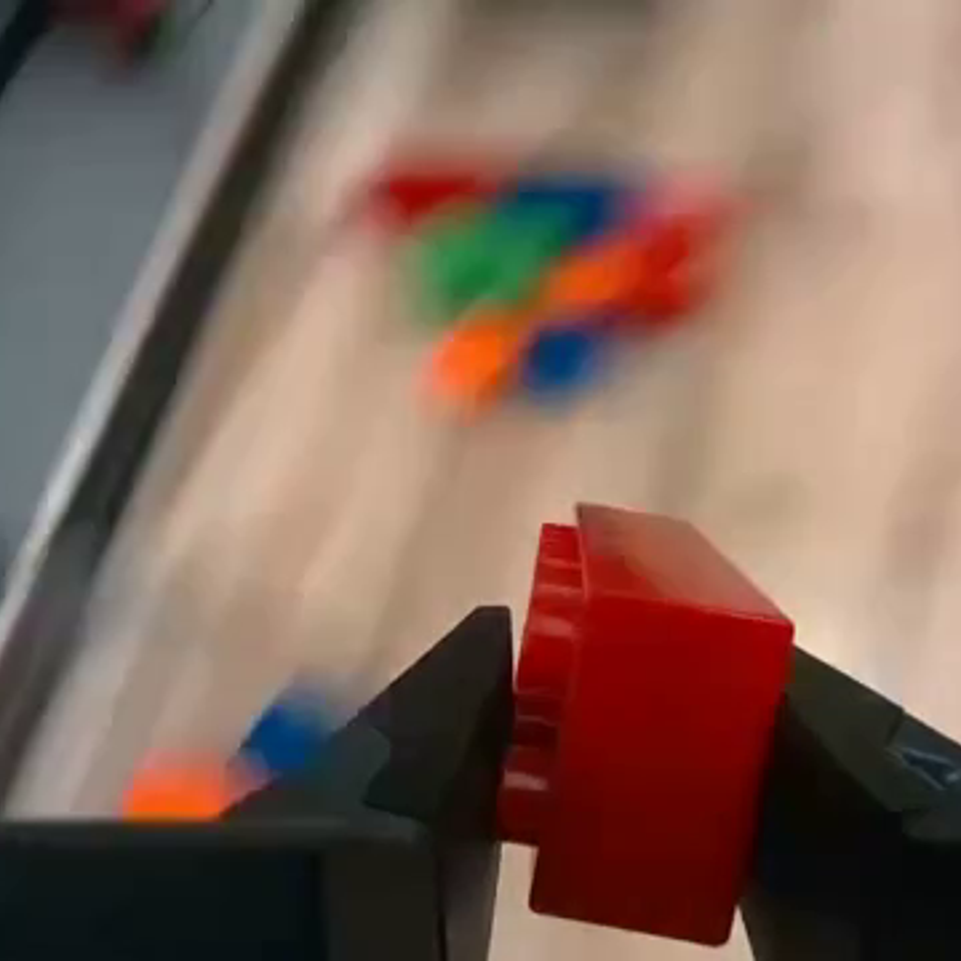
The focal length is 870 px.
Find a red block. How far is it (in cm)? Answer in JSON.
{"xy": [644, 722], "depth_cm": 7.9}
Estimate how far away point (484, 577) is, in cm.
38.1
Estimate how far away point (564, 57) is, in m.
0.448
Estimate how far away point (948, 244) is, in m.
0.404
